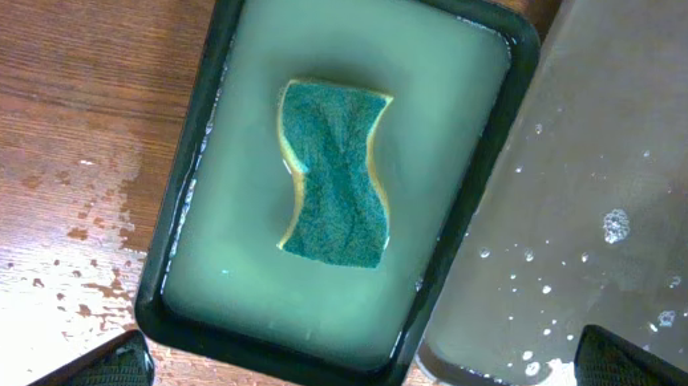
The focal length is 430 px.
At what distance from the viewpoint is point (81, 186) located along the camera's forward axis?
309 millimetres

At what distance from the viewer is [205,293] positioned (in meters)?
0.32

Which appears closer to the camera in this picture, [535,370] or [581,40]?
[581,40]

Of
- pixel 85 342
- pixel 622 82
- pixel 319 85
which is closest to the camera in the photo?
pixel 319 85

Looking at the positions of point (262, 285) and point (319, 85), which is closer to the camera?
point (319, 85)

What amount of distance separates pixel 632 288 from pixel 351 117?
256 millimetres

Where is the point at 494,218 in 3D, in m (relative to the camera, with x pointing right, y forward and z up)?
(0.111, 0.310, -0.018)

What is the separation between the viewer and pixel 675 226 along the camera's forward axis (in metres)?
0.31

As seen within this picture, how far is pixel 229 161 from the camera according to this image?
0.986ft

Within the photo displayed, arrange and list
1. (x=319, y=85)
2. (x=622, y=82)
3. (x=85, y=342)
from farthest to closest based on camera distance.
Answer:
(x=85, y=342) → (x=622, y=82) → (x=319, y=85)

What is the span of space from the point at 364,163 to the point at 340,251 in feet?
0.20

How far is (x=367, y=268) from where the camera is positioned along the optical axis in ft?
1.03

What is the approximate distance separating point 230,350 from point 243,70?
0.20m

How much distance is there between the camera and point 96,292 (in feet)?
1.06

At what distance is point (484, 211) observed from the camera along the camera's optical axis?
30.9cm

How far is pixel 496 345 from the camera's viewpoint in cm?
32.8

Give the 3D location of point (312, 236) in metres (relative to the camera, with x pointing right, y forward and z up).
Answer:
(-0.020, 0.284, -0.029)

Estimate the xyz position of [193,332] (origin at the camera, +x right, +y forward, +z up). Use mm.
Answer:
(-108, 313, -100)

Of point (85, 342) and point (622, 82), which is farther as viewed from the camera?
point (85, 342)

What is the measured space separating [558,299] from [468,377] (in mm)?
93

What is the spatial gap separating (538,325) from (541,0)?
0.780ft

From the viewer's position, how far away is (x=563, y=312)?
1.060ft

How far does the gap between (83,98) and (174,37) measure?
0.246ft
